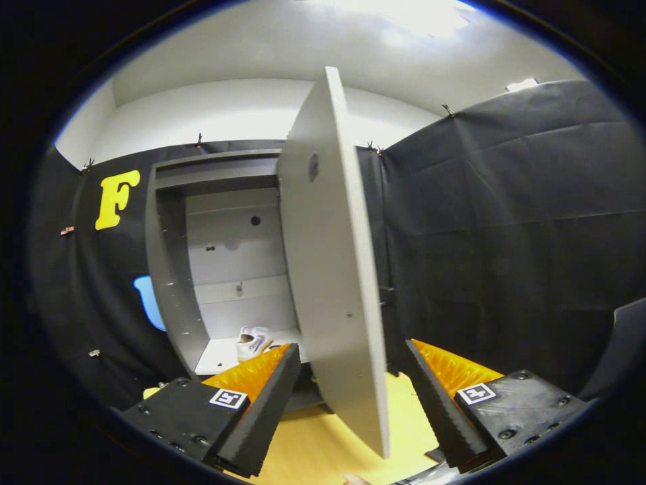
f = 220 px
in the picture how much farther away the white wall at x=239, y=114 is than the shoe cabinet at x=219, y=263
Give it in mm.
412
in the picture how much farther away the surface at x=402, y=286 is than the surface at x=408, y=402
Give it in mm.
626
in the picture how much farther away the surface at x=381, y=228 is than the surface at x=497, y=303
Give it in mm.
589
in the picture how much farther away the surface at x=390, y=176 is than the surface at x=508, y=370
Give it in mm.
693
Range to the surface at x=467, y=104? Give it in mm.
1434
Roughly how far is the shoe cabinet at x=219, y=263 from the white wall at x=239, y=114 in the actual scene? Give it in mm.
1123
